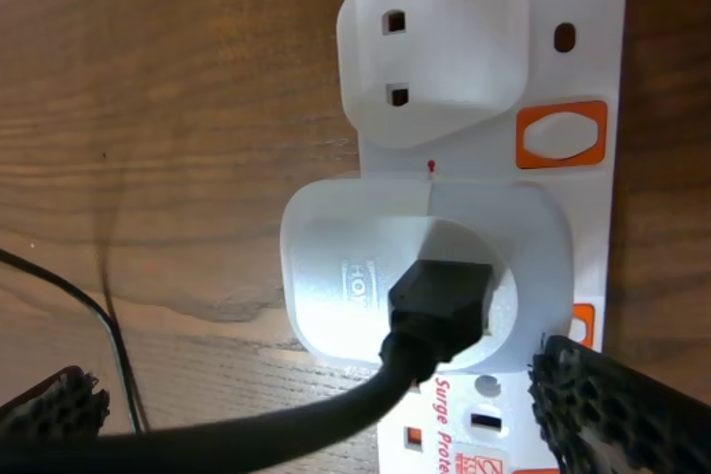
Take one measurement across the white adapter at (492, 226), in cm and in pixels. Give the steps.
Real span: about 8.5 cm
Opposite edges: (286, 213), (607, 234)
Span in pixels = sqrt((607 - 286)^2 + (234 - 213)^2) = 322 px
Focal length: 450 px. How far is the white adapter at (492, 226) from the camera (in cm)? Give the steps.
Distance from the camera = focal length * real span / span in pixels = 450 * 8.5 / 322 = 11.9 cm
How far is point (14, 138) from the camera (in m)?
0.233
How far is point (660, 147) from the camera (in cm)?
12.3
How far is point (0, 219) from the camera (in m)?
0.256
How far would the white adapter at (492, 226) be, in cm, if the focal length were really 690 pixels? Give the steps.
Distance from the camera = focal length * real span / span in pixels = 690 * 8.5 / 322 = 18.2 cm
